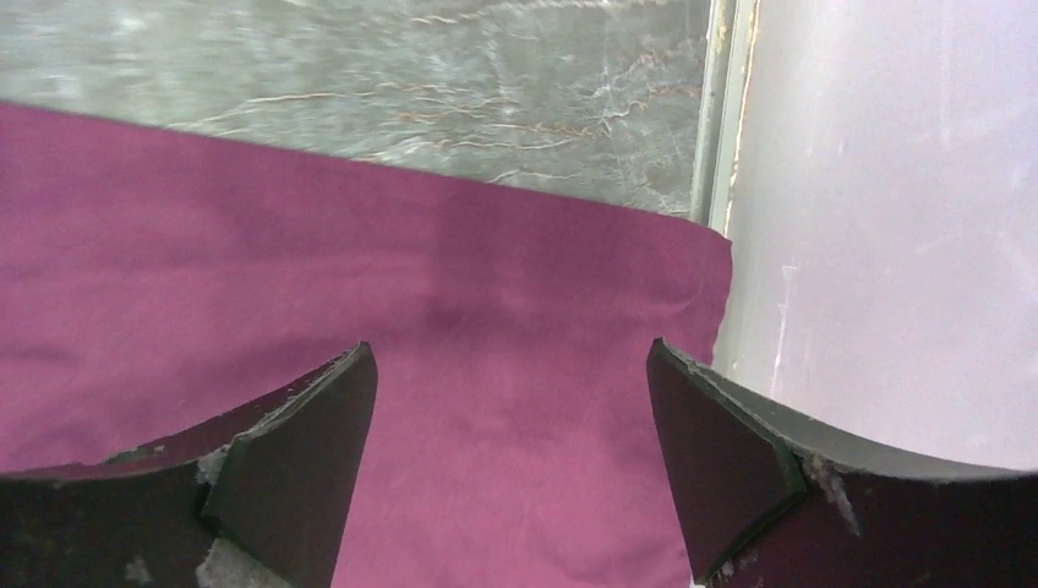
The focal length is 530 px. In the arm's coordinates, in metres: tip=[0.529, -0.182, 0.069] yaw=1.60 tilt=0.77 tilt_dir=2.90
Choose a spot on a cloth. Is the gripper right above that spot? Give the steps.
Cloth: at (211, 257)
Going straight down, the gripper lands at: (475, 317)
Gap right in the picture: about -0.091 m
Gap up in the picture: about 0.026 m
Picture right, in the arm's axes = (cos(yaw), sin(yaw)) = (cos(1.60), sin(1.60)) = (-0.029, 1.000)
Picture up, in the arm's axes = (-sin(yaw), cos(yaw)) = (-1.000, -0.029)
Move = gap right * picture right + gap up * picture up = -0.091 * (-0.029, 1.000) + 0.026 * (-1.000, -0.029) = (-0.023, -0.092) m
Target = tip + move = (0.529, -0.182) + (-0.023, -0.092) = (0.506, -0.274) m
Distance to move = sqrt((-0.023)^2 + (-0.092)^2) = 0.095 m
Lined up (within 0.02 m)? 0.095 >= 0.02, so no
